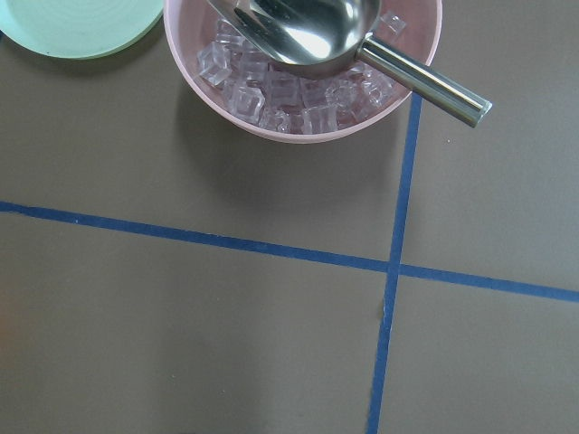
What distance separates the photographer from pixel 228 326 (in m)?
0.368

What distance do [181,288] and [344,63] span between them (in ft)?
0.758

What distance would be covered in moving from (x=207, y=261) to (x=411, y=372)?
0.668 feet

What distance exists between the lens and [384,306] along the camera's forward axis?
371 millimetres

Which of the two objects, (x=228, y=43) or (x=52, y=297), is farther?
(x=52, y=297)

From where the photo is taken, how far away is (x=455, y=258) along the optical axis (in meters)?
0.376

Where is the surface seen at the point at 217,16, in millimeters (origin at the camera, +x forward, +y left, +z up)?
(343, 60, 163)

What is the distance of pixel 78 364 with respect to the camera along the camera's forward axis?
363 mm

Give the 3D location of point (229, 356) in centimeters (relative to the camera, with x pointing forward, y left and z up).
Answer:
(36.5, 5.4, -12.3)

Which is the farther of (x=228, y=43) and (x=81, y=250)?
(x=81, y=250)

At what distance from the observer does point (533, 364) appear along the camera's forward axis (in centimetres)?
36.8

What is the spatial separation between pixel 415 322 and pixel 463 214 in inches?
4.19

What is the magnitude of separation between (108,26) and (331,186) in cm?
25.6

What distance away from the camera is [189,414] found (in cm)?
36.1

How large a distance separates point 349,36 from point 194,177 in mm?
180

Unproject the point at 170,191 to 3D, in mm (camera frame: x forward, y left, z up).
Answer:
(378, 109, 22)

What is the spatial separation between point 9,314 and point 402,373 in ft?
1.142

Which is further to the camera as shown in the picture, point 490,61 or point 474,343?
point 490,61

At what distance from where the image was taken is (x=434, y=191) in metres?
0.382

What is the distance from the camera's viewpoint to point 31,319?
1.200 feet

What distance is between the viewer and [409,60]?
0.924 feet
